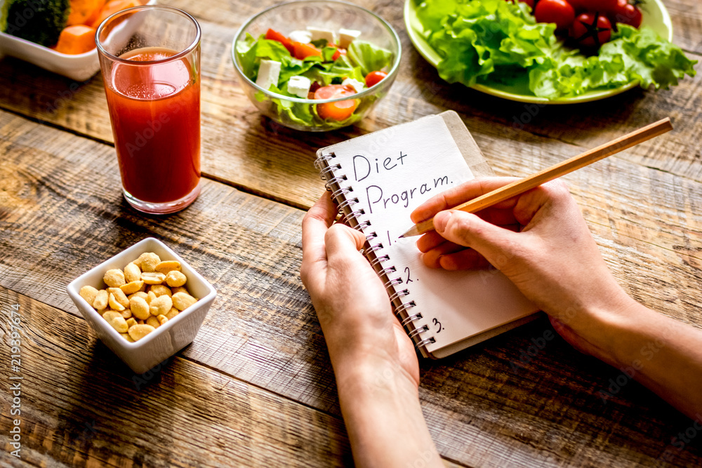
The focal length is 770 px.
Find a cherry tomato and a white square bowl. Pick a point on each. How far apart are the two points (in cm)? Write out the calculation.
Cherry tomato: at (337, 106), depth ≈ 52.6 cm
White square bowl: at (162, 334), depth ≈ 39.7 cm
Gap across the image ≈ 16.5 cm
Depth gap = 52.6 - 39.7 = 12.9 cm
Total distance = sqrt(gap across the image^2 + depth gap^2) = sqrt(16.5^2 + 12.9^2) = 20.9 cm
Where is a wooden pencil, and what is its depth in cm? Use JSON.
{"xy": [554, 172], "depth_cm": 43.8}
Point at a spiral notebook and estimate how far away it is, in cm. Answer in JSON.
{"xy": [385, 216], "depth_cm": 47.6}
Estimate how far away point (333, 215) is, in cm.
48.4
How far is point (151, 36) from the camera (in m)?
0.47
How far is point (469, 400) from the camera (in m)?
0.43
